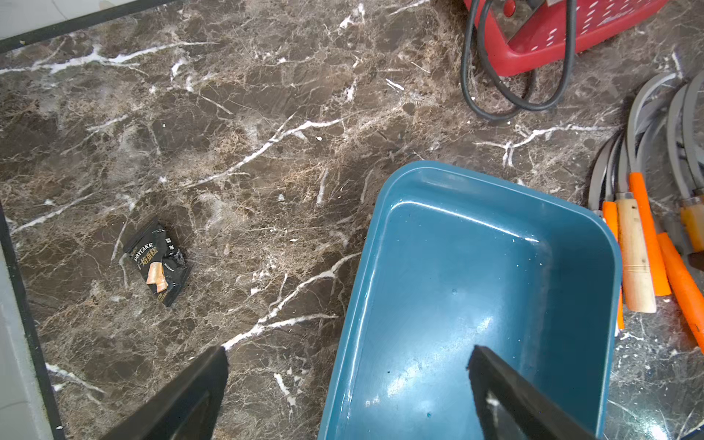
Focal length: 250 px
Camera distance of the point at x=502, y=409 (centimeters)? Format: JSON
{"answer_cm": 7.7}
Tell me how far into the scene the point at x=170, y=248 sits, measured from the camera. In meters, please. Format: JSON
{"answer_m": 0.265}
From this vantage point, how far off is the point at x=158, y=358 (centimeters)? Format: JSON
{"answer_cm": 26.9}
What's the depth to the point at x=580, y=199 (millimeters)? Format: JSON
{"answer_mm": 320}
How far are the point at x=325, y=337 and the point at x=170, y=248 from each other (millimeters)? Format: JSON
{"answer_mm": 193}
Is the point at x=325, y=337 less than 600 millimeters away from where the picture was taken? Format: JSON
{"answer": true}
